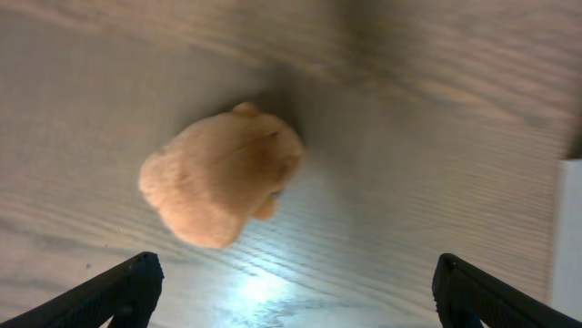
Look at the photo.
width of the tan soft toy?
10 cm.
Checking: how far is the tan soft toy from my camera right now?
17 cm.
